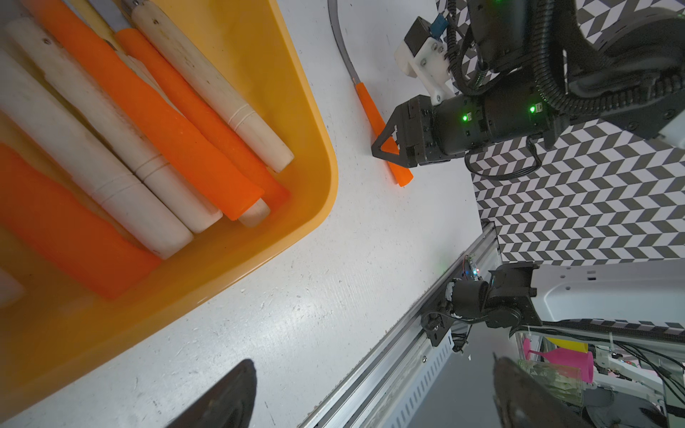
Q1. From the wrist camera view, is the orange handle near (182, 143) on the gripper's left side?
A) No
B) Yes
A1. B)

Q2. can u tell if the orange-handled sickle near (189, 103) is left or right of gripper
A) left
B) right
A2. A)

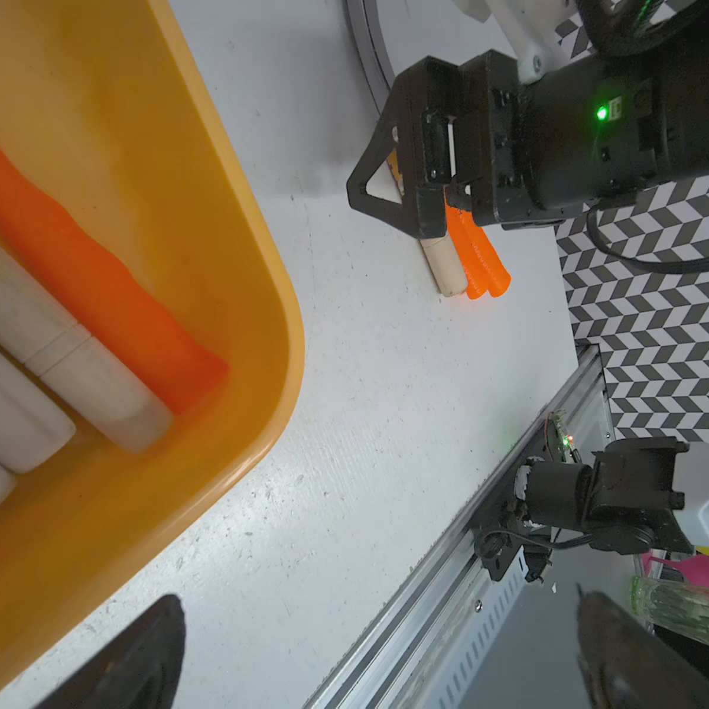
Q3. From the wrist camera view, is the orange handle near (77, 269) on the gripper's left side?
A) No
B) Yes
A3. B)

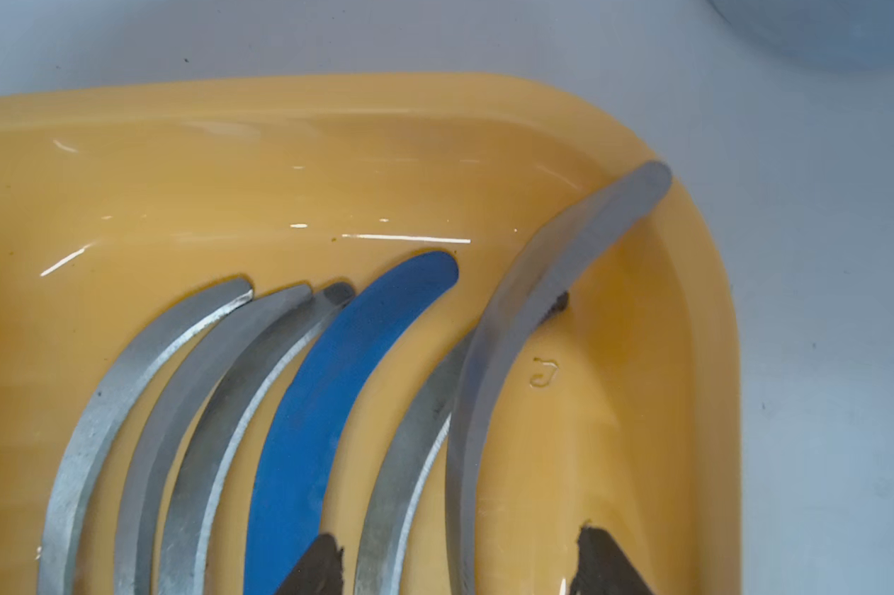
Q4. From the wrist camera view, is the grey-bladed sickle near (242, 389) on the gripper's left side?
A) Yes
B) No
A4. A)

